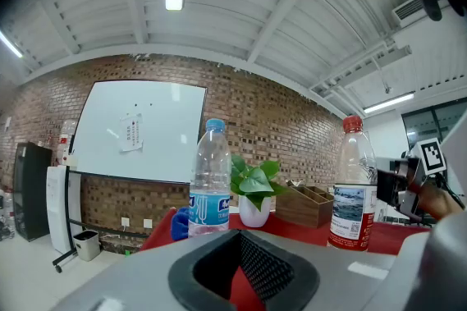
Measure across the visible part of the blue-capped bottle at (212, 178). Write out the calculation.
Real size ≈ 5.4 cm
Edges: (193, 177), (229, 179)
Size in the image = sqrt((229 - 193)^2 + (179 - 177)^2) = 36 px
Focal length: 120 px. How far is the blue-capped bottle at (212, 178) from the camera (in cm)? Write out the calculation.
Depth = focal length * real size / size in the image = 120 * 5.4 / 36 = 18.0 cm
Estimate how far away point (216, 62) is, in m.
1.409
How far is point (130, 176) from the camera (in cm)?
77.4
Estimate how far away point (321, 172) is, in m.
1.955
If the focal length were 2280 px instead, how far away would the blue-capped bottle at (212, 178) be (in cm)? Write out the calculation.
Depth = focal length * real size / size in the image = 2280 * 5.4 / 36 = 342.0 cm
